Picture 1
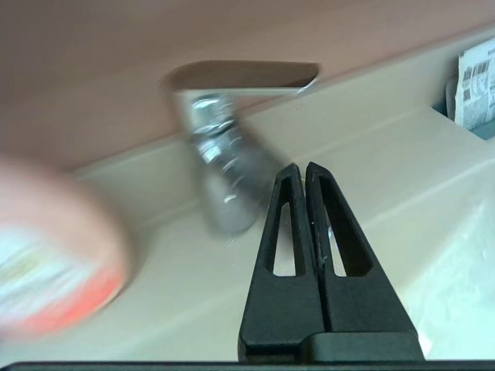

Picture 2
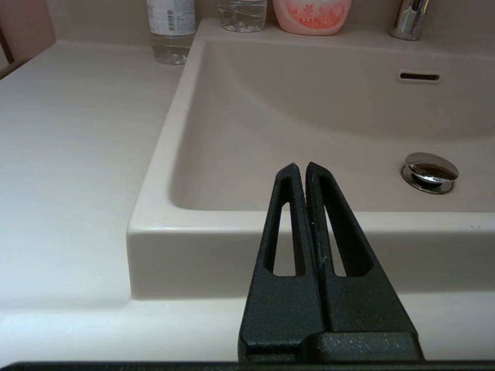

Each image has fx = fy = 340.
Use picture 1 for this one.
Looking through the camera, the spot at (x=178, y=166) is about 12.6 inches away.
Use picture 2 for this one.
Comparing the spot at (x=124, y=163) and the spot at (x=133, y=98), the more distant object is the spot at (x=133, y=98).
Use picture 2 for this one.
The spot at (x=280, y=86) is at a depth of 17.4 inches.
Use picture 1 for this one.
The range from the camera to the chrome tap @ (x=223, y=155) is 10.1 inches.
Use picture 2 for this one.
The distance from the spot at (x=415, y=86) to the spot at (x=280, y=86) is 7.3 inches.
